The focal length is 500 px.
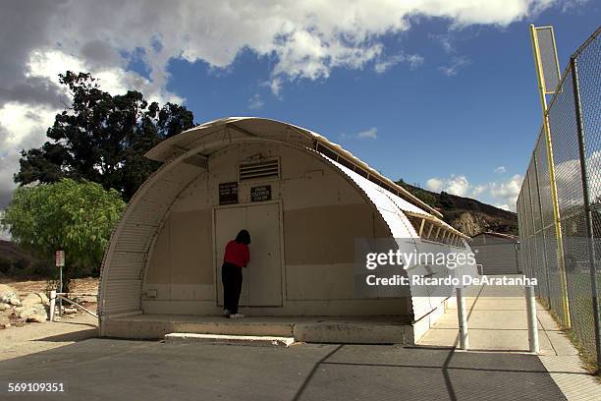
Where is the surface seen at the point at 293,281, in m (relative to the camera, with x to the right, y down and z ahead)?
(-0.15, 1.68, 10.30)

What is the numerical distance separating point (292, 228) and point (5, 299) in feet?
38.7

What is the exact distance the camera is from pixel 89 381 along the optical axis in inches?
250

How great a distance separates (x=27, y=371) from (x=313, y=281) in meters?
5.19

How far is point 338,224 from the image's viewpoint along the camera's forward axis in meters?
9.98

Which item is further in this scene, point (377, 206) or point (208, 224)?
point (208, 224)

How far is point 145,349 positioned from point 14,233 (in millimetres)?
11897

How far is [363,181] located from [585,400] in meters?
5.79

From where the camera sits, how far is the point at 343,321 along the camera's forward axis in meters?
8.70

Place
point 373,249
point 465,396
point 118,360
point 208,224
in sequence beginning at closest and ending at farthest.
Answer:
point 465,396, point 118,360, point 373,249, point 208,224

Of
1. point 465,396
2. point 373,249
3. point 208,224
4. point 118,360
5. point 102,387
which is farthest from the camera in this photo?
point 208,224

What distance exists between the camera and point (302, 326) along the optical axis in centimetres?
843

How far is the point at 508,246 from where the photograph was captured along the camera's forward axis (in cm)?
3250

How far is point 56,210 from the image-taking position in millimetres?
16578

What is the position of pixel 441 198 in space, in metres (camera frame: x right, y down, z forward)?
(21.73, -0.38, 76.50)

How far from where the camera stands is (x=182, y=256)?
11.6 m

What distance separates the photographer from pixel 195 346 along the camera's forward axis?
27.9 feet

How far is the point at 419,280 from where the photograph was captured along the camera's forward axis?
868 centimetres

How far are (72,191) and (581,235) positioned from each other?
1600 cm

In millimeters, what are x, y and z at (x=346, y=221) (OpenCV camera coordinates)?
(914, 423, 9930)

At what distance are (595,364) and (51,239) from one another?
640 inches

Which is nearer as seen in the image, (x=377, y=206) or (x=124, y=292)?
(x=377, y=206)

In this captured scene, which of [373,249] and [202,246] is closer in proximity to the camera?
[373,249]
